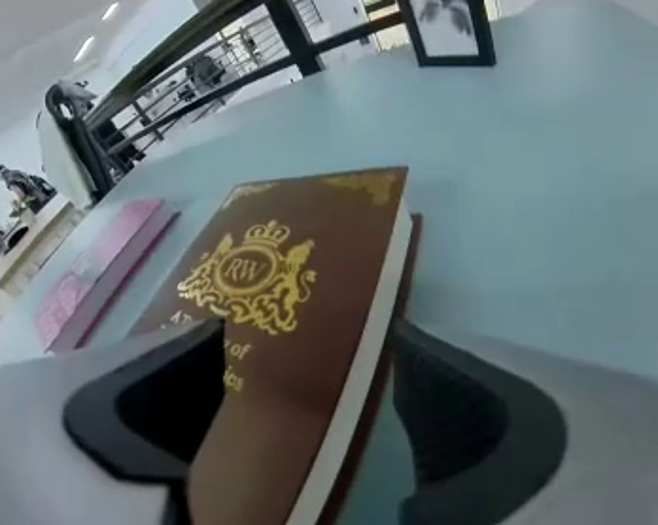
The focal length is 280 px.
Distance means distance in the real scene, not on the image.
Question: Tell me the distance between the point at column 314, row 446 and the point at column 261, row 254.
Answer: roughly 8.3 cm

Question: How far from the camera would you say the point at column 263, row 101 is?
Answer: roughly 55.3 cm

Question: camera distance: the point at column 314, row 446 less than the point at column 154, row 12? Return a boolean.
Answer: true

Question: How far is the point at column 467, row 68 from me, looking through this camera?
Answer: roughly 27.9 cm

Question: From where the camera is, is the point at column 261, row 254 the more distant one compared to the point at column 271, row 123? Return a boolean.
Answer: false

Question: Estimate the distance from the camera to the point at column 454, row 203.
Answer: roughly 18.9 cm

